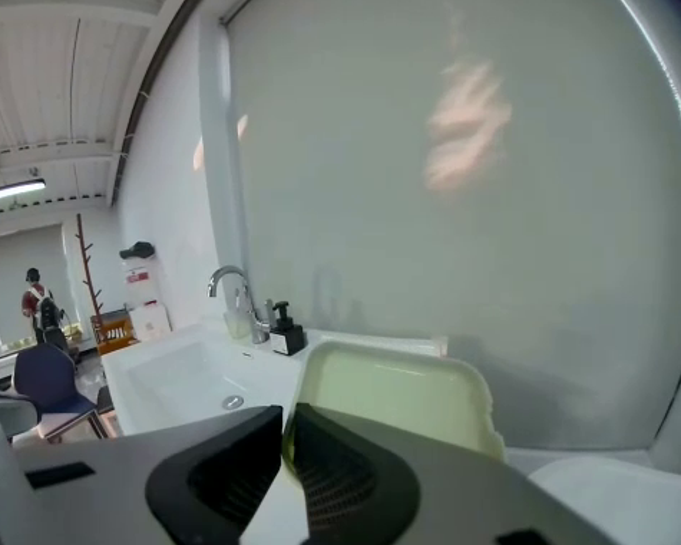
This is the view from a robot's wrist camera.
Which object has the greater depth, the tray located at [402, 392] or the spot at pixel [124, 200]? The spot at pixel [124, 200], it's more distant.
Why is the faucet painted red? The faucet isn't red; it is shiny silver.
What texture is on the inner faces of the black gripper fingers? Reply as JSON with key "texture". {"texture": "ridged grid"}
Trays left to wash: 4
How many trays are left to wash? 4 trays
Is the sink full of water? No, the sink looks empty.
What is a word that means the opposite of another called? It is called an antonym.
